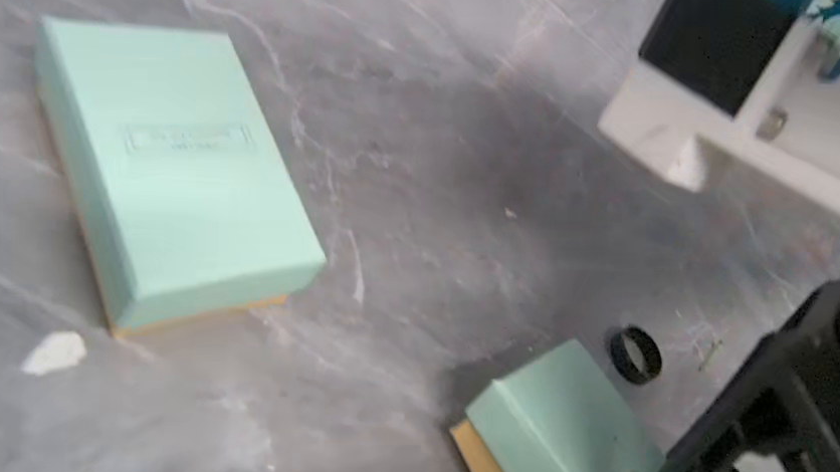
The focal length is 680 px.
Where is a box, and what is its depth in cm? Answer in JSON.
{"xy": [192, 214], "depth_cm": 16.7}
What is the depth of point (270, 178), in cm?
18.6
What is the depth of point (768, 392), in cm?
14.3
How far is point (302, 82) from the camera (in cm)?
25.5
